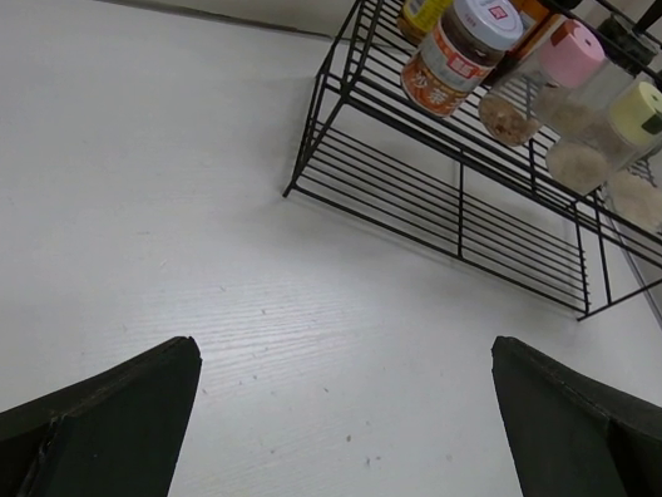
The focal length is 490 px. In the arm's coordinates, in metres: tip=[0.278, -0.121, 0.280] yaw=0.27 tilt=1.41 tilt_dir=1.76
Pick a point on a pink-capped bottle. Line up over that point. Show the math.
Pink-capped bottle: pixel (519, 104)
Spot straight below the gripper: (191, 474)
Gap right in the image ≈ 0.220 m
Gap up in the image ≈ 0.321 m
Image right, in the arm's axes = (cos(yaw), sin(yaw)) = (cos(0.27), sin(0.27)) = (0.964, 0.267)
Image up, in the arm's axes = (-sin(yaw), cos(yaw)) = (-0.267, 0.964)
Move = gap right × image right + gap up × image up = 0.220 × (0.964, 0.267) + 0.321 × (-0.267, 0.964) = (0.126, 0.368) m
New position = tip + move = (0.278, -0.121) + (0.126, 0.368) = (0.404, 0.247) m
Length of the move = √(0.126² + 0.368²) = 0.389 m
Already lined up (within 0.02 m)? 0.389 ≥ 0.02, so no
